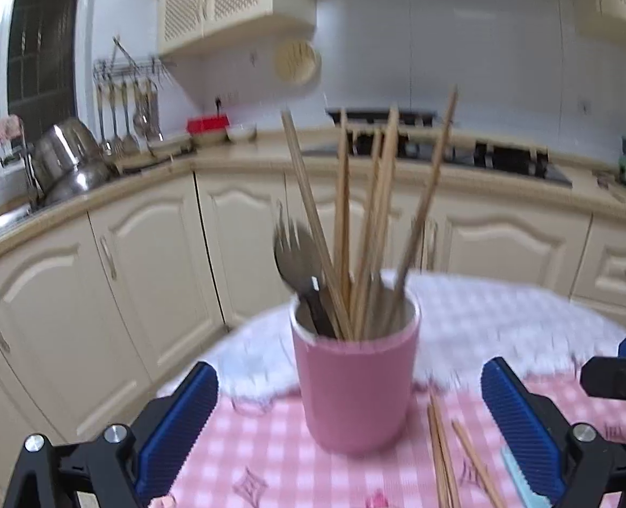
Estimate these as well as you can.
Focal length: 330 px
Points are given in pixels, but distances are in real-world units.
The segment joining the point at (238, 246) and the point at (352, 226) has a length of 0.459 meters.
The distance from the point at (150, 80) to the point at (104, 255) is 1.040 meters.
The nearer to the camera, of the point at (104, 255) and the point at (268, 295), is the point at (104, 255).
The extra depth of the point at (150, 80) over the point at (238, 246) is 0.216 meters.
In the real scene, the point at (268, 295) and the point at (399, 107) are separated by 0.908 meters, point to point.
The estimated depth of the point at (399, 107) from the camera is 1.223 meters.
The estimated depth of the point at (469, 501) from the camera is 0.158 meters.
